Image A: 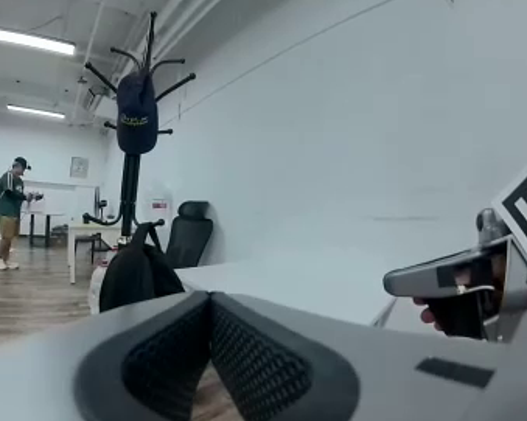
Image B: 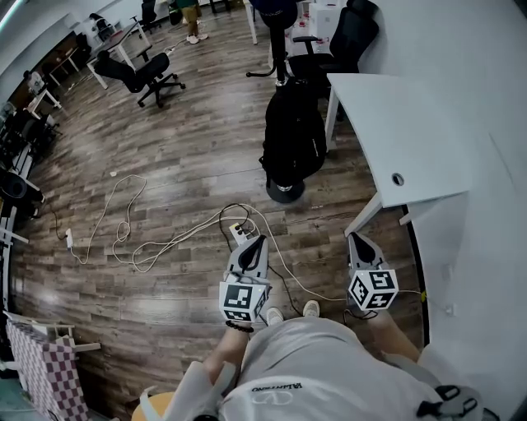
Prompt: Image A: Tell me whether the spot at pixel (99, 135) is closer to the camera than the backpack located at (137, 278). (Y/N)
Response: N

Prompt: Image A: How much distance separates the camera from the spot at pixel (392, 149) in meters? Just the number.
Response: 1.03

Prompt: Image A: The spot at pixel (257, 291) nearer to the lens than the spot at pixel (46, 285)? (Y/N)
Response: Y

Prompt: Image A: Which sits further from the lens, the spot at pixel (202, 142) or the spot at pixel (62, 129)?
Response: spot at pixel (62, 129)

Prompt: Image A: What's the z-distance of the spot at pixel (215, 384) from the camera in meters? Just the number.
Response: 1.24

